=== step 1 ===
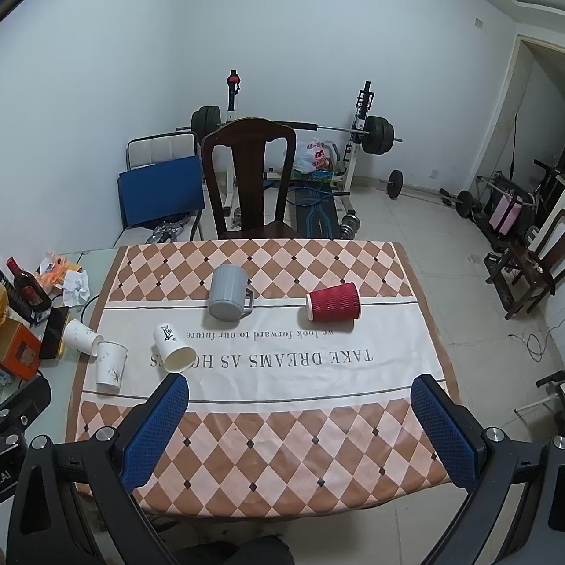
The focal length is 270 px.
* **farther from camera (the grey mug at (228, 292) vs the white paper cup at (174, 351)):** The grey mug.
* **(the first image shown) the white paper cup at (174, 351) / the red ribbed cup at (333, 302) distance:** 13 inches.
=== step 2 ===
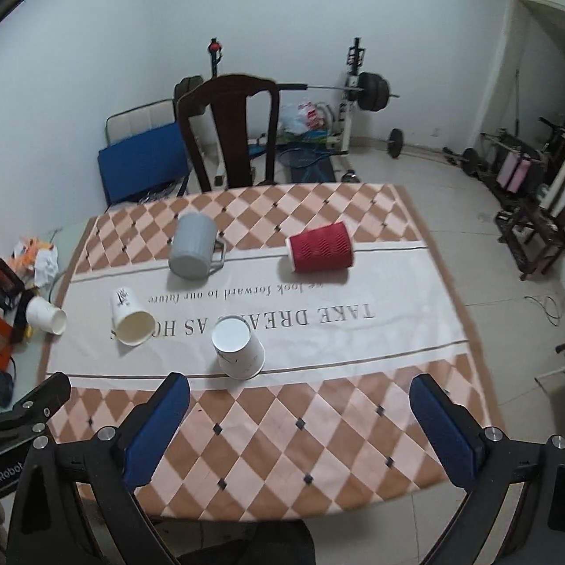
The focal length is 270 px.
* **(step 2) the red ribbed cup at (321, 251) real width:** 4 inches.
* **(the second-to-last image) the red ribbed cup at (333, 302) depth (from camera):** 22 inches.
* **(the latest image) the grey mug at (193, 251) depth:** 17 inches.
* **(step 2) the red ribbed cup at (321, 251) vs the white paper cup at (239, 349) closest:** The white paper cup.
